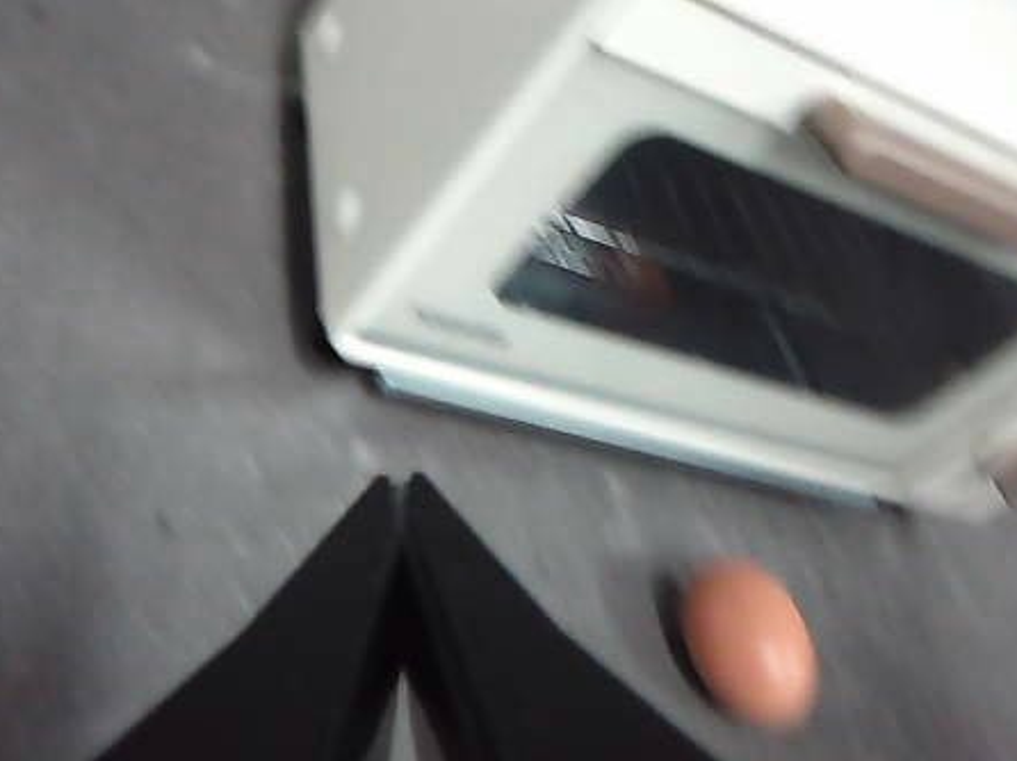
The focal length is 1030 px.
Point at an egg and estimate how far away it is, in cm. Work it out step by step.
Pixel: (746, 641)
Edge pixels: (687, 660), (807, 631)
Apparent span = sqrt((807 - 687)**2 + (660 - 631)**2) = 123 px
True span ~ 4.5 cm
Distance = focal length * true span / apparent span = 1030 * 4.5 / 123 = 37.7 cm
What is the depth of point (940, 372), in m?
0.437
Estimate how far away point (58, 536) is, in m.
0.301
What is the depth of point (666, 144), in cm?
32.0
